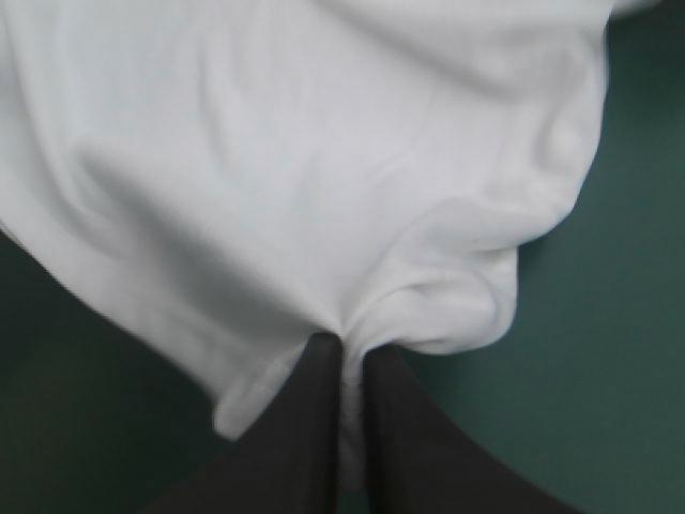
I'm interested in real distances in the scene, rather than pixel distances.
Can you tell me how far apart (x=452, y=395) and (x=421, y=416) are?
7.06 inches

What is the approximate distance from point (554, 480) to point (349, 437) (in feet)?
0.55

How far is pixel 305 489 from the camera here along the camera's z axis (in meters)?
0.06

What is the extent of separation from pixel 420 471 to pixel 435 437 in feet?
0.03

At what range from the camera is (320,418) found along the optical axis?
8.4cm

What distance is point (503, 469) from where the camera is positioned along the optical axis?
7.0 cm

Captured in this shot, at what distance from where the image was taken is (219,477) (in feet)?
0.22

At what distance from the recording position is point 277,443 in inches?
2.98

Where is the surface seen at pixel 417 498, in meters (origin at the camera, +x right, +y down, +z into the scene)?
(0.009, 0.031, 0.061)

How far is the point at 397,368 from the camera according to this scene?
99 mm

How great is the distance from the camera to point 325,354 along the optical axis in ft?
0.34

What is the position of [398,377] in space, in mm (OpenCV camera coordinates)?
(10, 26, 96)

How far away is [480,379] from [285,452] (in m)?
0.20

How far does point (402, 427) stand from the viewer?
8.0 centimetres

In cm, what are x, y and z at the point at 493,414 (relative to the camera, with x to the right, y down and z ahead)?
(7.1, 8.5, 24.8)

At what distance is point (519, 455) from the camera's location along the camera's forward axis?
240 mm
